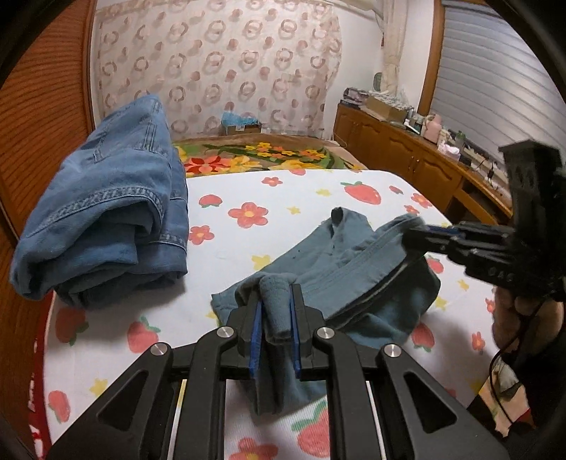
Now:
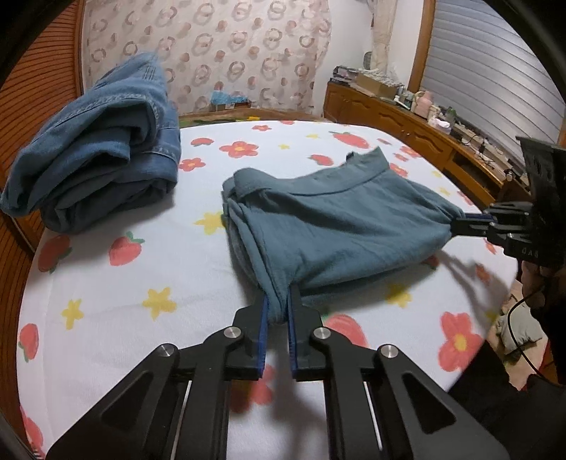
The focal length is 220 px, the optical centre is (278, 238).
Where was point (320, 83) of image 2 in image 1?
[331, 105]
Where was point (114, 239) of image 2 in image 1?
[130, 323]
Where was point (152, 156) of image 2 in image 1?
[160, 247]
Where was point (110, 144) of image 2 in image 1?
[115, 249]
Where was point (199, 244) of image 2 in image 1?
hidden
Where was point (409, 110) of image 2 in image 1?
[418, 134]
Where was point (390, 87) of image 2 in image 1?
[400, 110]
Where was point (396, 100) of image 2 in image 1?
[406, 124]
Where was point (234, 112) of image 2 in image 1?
[243, 137]
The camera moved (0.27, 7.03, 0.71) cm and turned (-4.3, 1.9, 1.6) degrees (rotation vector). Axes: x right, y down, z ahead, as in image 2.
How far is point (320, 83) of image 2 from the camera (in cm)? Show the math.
Same point in image 1: (331, 105)
Lens distortion: too large to triangulate
Estimated depth ~ 181.7 cm
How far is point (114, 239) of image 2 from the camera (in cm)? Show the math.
Same point in image 1: (130, 323)
Lens distortion: too large to triangulate
Estimated depth ~ 15.4 cm
